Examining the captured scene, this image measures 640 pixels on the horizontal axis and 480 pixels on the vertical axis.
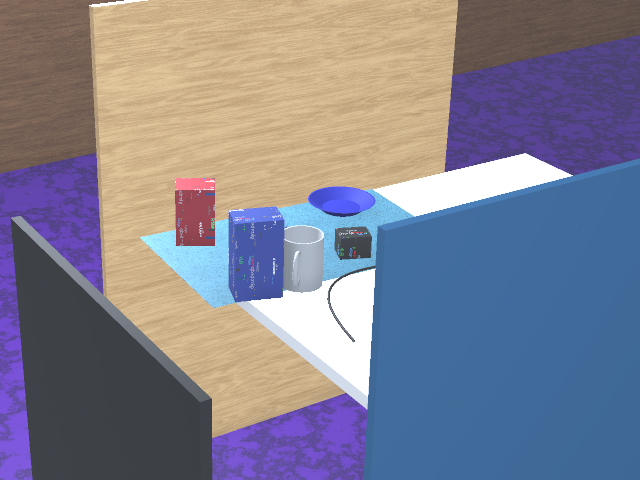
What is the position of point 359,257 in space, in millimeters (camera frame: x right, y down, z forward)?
(82, 36, 2555)

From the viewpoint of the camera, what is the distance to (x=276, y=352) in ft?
11.004

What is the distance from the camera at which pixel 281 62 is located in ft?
9.856

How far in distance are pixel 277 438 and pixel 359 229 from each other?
980 mm

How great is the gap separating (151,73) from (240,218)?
64.4 centimetres

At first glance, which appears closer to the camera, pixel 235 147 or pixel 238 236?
pixel 238 236

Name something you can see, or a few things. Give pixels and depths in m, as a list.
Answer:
- mug [303,258]: 2.379 m
- plate [341,200]: 2.817 m

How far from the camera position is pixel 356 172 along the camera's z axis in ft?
10.737

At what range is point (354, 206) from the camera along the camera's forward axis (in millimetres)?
2789

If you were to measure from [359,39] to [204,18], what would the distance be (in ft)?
1.499

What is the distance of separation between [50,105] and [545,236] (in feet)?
10.725

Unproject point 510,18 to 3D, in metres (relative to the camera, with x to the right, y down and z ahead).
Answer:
(0.995, -1.157, 6.438)

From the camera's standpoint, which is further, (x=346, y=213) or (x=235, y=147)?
(x=235, y=147)

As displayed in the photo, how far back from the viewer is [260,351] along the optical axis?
10.892 feet

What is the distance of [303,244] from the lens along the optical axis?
2.366 metres

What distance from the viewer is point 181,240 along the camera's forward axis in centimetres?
257.8

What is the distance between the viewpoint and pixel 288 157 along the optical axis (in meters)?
3.126

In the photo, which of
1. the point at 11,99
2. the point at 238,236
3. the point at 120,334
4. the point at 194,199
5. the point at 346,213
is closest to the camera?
the point at 120,334
